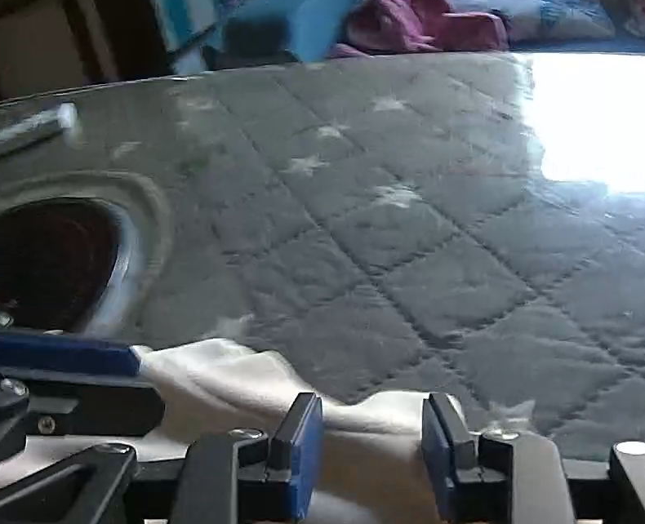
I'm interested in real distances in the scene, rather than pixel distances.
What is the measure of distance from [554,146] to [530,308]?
0.452ft

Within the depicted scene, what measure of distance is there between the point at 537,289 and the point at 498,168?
102mm

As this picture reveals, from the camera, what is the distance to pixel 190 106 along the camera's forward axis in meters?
0.512

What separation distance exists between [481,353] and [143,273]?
0.617 feet

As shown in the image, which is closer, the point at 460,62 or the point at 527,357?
the point at 527,357

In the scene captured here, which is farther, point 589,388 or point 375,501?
point 589,388

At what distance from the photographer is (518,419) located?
0.193m

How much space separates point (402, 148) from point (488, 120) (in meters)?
0.061

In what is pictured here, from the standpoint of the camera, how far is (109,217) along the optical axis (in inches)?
15.14

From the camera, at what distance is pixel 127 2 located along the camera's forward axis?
2.283m

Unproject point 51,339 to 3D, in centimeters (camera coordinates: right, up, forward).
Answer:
(-8.4, -2.4, 17.4)

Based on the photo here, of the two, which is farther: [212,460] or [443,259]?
[443,259]

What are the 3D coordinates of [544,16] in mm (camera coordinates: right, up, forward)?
(530, 599, 1323)

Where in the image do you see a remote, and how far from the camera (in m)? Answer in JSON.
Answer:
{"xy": [2, 140], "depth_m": 0.542}

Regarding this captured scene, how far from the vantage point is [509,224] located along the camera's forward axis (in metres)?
0.283

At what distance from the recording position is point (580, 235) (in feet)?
0.868

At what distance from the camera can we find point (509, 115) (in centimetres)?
37.2

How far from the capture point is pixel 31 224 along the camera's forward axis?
15.98 inches
